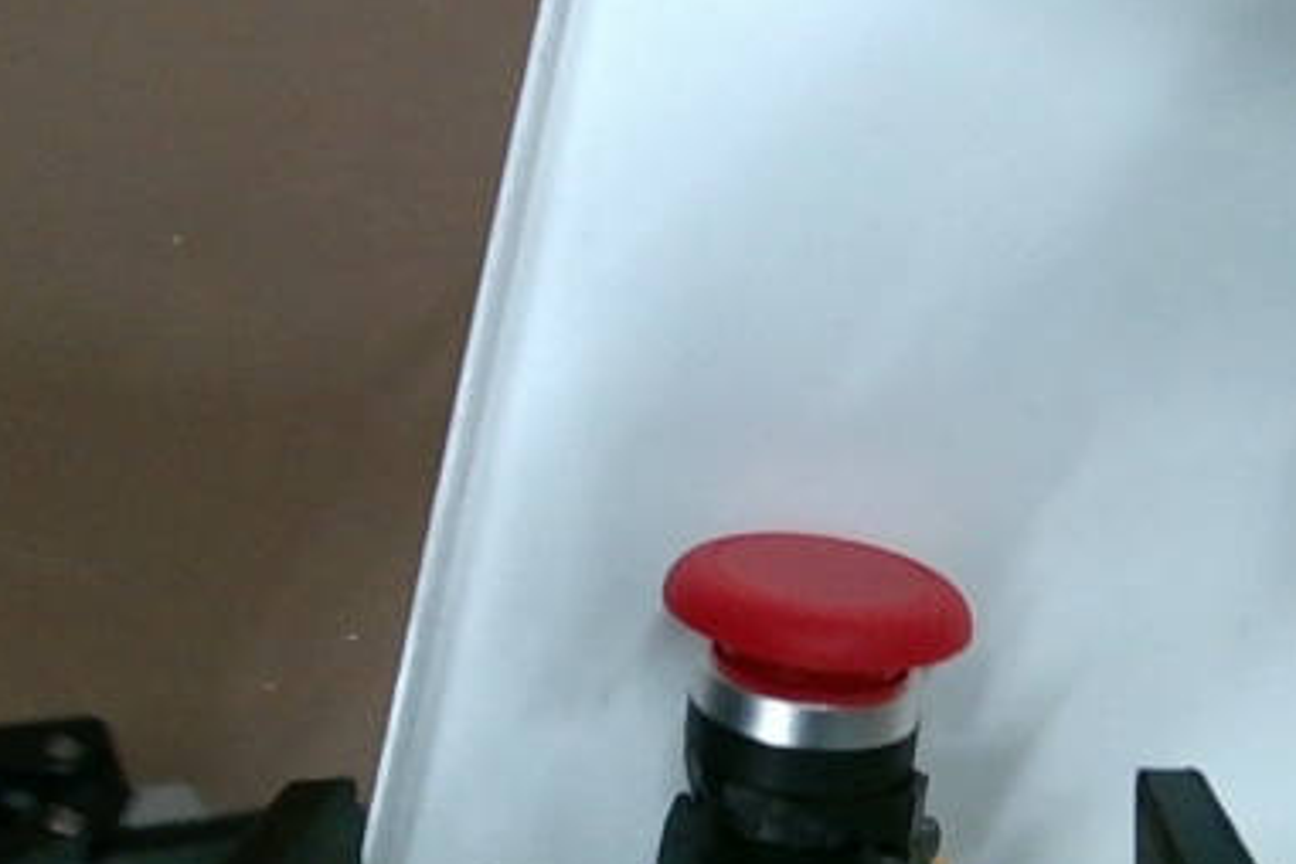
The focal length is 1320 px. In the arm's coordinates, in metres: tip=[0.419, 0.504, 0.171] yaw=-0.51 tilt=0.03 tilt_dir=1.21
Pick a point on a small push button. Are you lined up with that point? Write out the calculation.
Small push button: pixel (784, 807)
Spot straight below the gripper: (748, 797)
Gap right in the image ≈ 0.005 m
Gap up in the image ≈ 0.004 m
Image right, in the arm's axes = (cos(yaw), sin(yaw)) = (cos(-0.51), sin(-0.51)) = (0.873, -0.488)
Image up, in the arm's axes = (-sin(yaw), cos(yaw)) = (0.488, 0.873)
Move = gap right · image right + gap up · image up = 0.005 · (0.873, -0.488) + 0.004 · (0.488, 0.873) = (0.006, 0.001) m
Goal = tip + move = (0.419, 0.504) + (0.006, 0.001) = (0.425, 0.505) m
Length of the move = √(0.006² + 0.001²) = 0.006 m
Lined up (within 0.02 m)? 0.006 < 0.02, so yes
